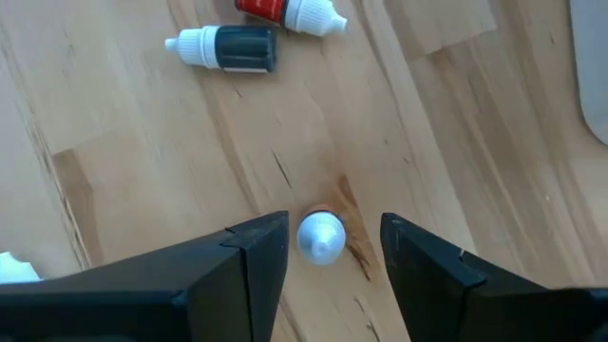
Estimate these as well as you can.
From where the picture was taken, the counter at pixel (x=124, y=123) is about 14.4 cm away.
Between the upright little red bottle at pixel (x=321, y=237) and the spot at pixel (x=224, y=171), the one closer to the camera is the upright little red bottle at pixel (x=321, y=237).
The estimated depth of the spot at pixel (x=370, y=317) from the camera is 13.9 cm.
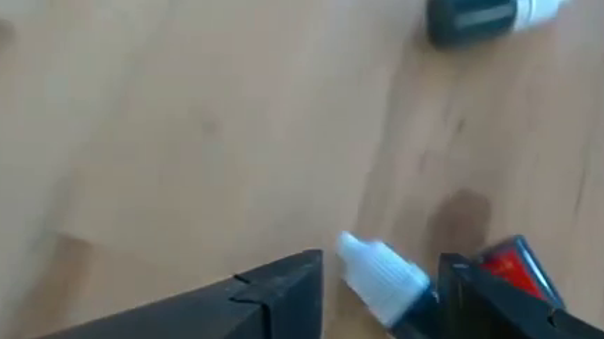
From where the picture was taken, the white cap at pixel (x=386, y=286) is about 10.7 cm away.
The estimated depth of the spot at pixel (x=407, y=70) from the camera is 14.3 cm.
